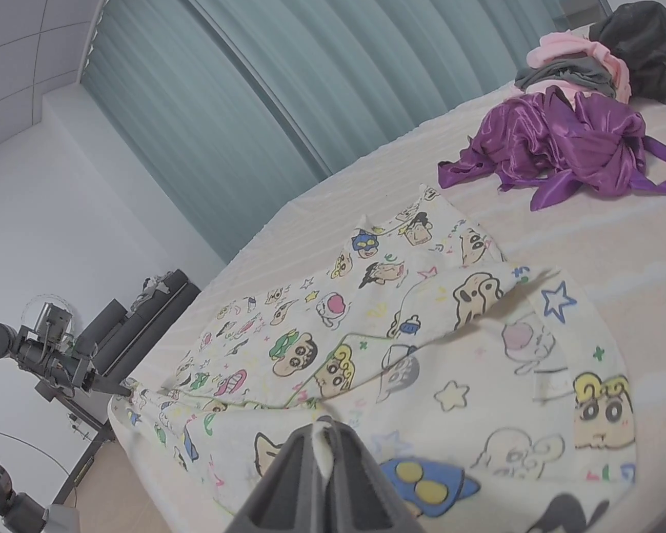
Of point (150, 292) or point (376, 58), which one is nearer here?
point (376, 58)

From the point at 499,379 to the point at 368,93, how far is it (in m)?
1.601

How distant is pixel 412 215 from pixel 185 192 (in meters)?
2.481

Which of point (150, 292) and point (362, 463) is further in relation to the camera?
point (150, 292)

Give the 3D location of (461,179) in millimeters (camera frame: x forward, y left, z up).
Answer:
(387, -201, 137)

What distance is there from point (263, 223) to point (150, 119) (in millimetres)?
1394

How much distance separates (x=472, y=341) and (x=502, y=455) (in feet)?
0.279

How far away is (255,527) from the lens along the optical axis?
0.132ft

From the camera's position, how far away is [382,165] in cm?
87.3

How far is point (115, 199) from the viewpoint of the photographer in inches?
78.74

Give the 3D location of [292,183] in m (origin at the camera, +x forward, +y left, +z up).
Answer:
(1.851, 0.284, 0.597)

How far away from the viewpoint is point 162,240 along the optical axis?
228.5cm

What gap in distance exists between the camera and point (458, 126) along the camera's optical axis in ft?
2.285

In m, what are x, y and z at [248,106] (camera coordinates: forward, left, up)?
(1.579, 0.542, 1.075)

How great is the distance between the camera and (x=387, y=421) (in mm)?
153

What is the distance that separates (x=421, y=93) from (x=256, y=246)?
117.1 cm

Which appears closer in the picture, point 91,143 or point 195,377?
point 195,377

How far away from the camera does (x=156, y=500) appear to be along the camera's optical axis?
200 mm

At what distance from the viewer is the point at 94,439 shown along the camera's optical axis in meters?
1.480

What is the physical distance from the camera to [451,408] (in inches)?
5.66

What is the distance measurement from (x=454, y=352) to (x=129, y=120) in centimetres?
299.8

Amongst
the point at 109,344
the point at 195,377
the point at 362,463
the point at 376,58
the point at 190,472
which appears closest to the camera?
the point at 362,463

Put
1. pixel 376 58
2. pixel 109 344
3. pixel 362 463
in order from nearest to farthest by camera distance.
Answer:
pixel 362 463
pixel 376 58
pixel 109 344
